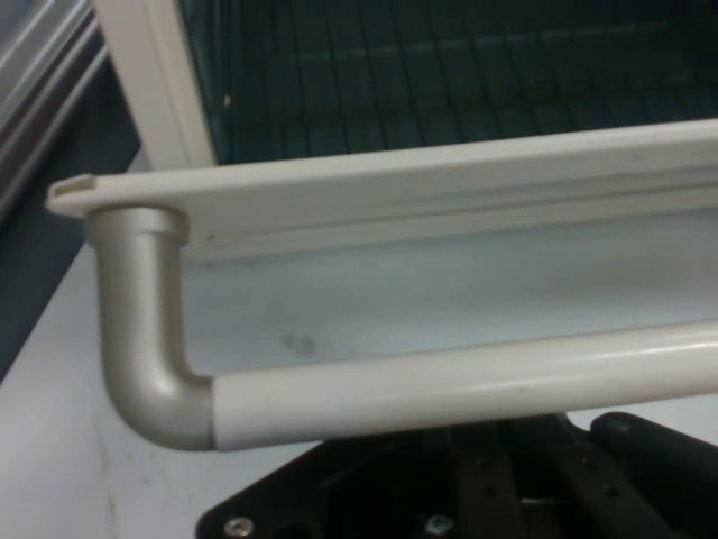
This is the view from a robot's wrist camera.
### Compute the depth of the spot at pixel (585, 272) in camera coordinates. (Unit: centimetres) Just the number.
42.2

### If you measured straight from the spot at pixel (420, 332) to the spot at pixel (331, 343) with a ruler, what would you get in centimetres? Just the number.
5.2

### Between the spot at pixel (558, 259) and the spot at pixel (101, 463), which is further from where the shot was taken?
spot at pixel (558, 259)

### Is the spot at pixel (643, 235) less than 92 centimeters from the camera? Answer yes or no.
yes

